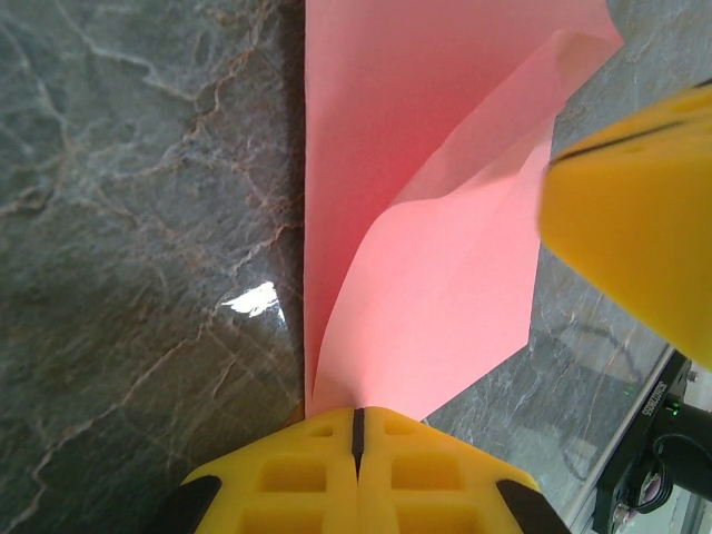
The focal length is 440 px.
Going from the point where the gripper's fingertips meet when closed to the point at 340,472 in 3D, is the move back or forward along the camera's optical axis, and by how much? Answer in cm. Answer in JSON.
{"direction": "back", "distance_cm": 2.9}

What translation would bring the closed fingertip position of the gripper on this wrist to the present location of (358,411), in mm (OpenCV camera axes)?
(0, -6, -6)

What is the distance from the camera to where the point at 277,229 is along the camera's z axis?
7.1 cm

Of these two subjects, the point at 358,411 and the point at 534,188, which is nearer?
the point at 358,411

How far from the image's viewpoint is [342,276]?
0.267 feet

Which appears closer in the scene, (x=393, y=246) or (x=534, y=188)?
(x=393, y=246)

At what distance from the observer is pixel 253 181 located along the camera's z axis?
6.6cm

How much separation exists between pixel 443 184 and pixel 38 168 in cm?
7.3

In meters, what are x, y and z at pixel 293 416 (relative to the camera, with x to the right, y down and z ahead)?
(-0.011, 0.028, 0.082)

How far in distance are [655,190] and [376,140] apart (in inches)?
1.74

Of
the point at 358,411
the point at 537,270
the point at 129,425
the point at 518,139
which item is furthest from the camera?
the point at 537,270

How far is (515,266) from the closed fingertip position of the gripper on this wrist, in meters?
0.070

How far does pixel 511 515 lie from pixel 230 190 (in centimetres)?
5.7

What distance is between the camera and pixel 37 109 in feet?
0.151

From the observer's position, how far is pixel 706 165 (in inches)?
2.21

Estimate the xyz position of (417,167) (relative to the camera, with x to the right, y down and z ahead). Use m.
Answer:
(0.013, -0.020, 0.088)

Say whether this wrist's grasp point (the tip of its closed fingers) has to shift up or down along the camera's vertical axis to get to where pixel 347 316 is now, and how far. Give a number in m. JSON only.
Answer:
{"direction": "up", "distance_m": 0.025}

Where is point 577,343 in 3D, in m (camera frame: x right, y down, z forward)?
(0.099, 0.033, 0.190)

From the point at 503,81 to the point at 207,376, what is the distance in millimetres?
91

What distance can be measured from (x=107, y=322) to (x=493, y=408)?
12.5cm

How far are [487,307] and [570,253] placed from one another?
49 millimetres

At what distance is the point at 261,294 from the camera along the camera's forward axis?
71 millimetres

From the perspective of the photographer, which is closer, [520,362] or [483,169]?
[483,169]

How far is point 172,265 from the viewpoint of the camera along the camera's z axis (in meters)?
0.060

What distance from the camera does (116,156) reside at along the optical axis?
52 mm

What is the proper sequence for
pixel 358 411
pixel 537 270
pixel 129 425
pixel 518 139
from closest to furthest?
pixel 129 425 < pixel 358 411 < pixel 518 139 < pixel 537 270

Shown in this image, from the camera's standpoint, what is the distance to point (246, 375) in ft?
0.239
